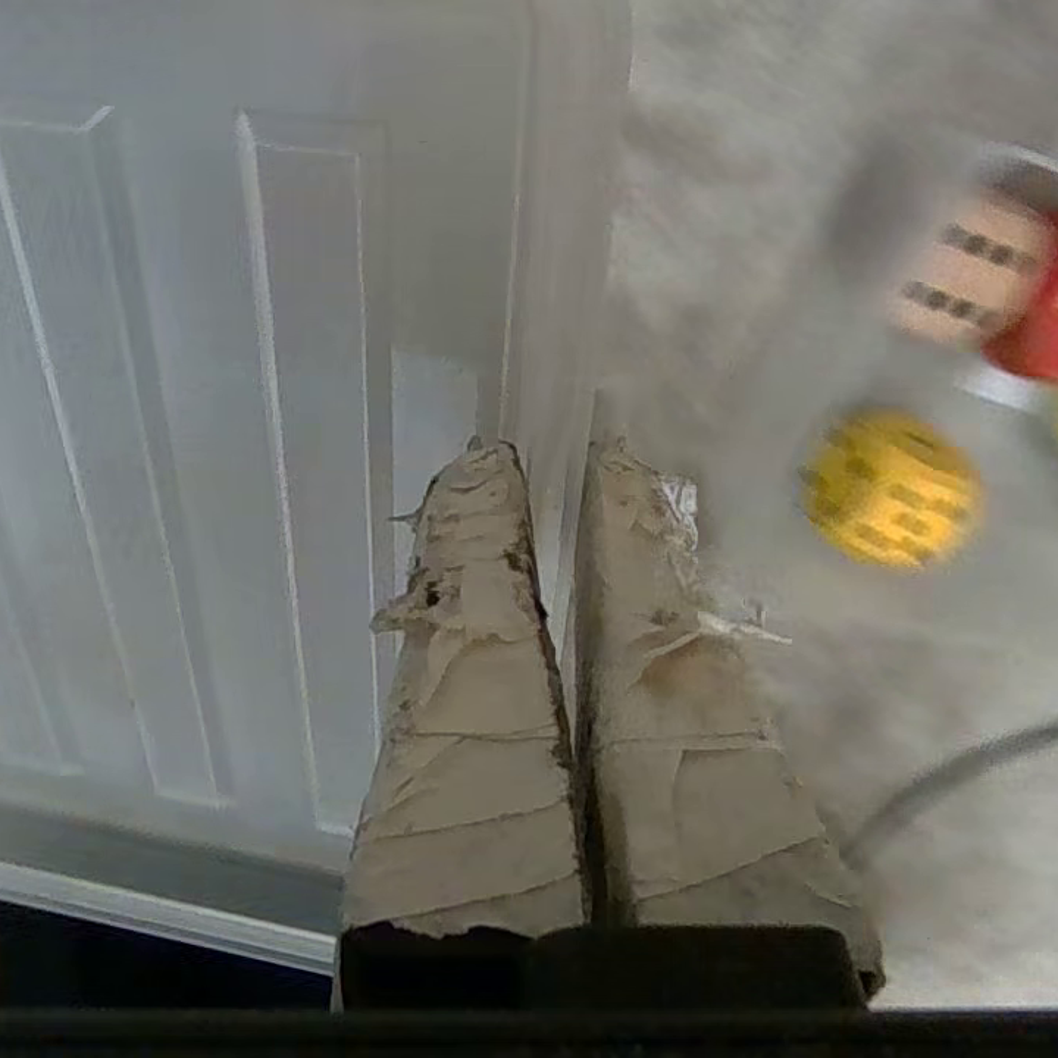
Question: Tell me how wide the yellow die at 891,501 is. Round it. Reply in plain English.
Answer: 0.07m or so.

